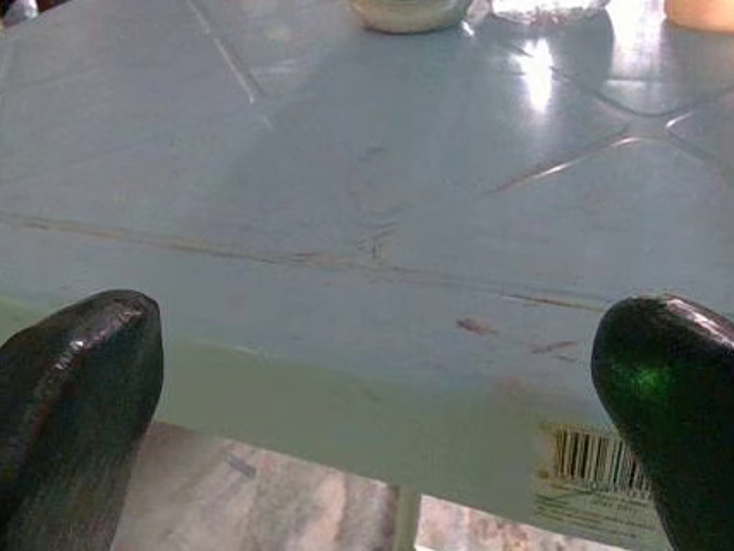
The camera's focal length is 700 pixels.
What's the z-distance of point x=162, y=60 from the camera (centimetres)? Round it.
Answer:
34 cm
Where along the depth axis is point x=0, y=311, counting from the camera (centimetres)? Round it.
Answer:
19 cm
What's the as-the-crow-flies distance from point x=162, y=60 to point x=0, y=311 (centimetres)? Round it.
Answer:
19 cm
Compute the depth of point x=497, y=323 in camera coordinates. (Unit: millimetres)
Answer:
159 mm
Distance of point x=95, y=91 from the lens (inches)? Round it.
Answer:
12 in
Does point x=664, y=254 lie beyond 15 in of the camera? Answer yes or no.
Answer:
no
